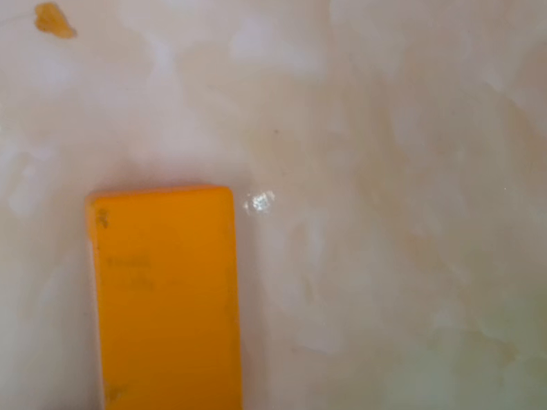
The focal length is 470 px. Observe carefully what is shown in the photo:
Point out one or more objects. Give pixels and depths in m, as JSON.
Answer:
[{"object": "flat orange block", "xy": [170, 371], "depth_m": 0.090}, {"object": "orange crumb", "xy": [54, 21], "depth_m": 0.087}]

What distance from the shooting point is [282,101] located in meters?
0.116

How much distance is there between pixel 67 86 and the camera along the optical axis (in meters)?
0.089

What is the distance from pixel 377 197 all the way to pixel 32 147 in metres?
0.087

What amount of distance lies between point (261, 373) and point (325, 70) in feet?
0.234

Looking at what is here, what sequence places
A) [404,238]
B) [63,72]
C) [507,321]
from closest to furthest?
1. [63,72]
2. [404,238]
3. [507,321]

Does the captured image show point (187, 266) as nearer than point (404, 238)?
Yes

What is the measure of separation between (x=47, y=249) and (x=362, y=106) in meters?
0.084

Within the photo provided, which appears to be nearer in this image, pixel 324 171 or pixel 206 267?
pixel 206 267

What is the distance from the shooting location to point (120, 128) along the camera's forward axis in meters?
0.096

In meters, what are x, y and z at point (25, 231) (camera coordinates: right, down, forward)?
(-0.051, 0.005, 0.088)

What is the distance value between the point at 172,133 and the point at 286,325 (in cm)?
5.3

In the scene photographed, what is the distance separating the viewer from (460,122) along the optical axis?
5.63 inches

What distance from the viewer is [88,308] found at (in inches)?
3.76

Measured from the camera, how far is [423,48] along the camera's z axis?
5.31 inches

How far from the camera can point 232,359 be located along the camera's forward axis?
0.096 metres

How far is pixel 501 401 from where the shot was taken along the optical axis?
159 mm

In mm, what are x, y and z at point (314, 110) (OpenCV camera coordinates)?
(9, -22, 120)
